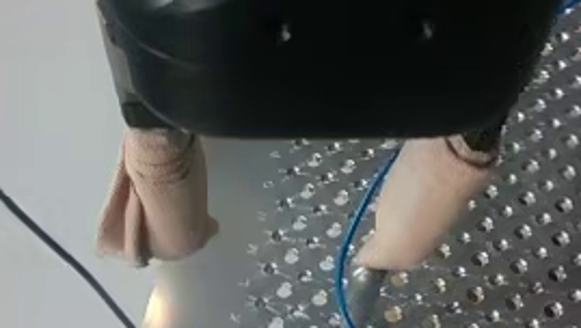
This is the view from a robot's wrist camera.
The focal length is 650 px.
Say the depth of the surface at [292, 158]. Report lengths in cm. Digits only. 39.0
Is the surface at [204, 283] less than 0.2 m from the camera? No.
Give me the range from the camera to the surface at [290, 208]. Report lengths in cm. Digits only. 37.8
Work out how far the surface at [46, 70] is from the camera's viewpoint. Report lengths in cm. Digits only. 44.4
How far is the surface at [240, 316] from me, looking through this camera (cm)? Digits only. 35.4
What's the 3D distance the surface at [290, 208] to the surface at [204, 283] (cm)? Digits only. 6.6
